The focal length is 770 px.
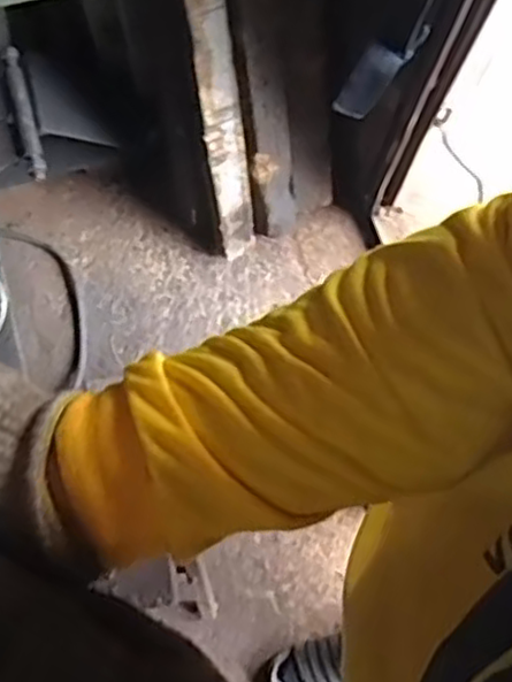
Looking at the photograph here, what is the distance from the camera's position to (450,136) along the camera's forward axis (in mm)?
1034

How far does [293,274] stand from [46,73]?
0.546m

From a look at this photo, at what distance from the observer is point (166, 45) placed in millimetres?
1054

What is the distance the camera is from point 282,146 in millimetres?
1215

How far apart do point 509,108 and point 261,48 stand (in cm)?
34.2

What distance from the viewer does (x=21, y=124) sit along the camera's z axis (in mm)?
978

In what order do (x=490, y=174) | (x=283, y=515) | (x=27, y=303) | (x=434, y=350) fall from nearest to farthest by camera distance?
(x=434, y=350) → (x=283, y=515) → (x=490, y=174) → (x=27, y=303)

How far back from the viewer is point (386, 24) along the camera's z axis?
1139 millimetres

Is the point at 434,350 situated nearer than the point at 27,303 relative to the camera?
Yes

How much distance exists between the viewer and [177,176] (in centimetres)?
125.2

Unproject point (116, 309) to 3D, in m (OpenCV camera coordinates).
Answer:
(-0.245, -0.057, 1.355)

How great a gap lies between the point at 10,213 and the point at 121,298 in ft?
0.839

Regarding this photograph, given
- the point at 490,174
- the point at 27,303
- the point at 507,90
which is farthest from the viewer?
the point at 27,303

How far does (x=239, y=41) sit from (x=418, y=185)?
564 millimetres

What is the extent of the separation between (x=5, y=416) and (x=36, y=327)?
1052 mm

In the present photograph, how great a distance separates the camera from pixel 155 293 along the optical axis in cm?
136.3

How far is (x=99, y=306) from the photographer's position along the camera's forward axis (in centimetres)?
135.4

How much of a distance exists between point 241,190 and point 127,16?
0.330 m

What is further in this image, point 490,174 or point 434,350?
point 490,174

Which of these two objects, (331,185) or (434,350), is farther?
(331,185)

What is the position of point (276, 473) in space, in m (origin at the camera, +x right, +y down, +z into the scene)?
(0.008, 0.050, 0.314)

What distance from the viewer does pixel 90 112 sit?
128.1 cm

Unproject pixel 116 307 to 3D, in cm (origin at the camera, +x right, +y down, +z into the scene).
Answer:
(-24.5, -6.1, 135.4)
